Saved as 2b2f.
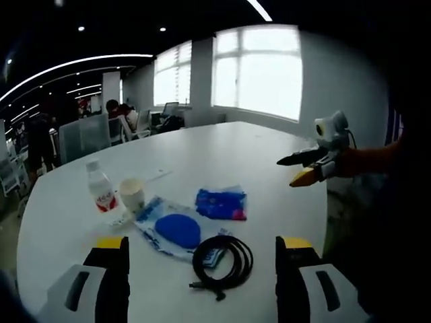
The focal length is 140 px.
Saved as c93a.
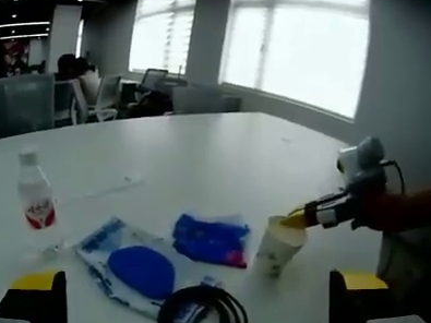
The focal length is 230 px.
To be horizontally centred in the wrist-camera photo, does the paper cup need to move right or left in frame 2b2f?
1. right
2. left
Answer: 1
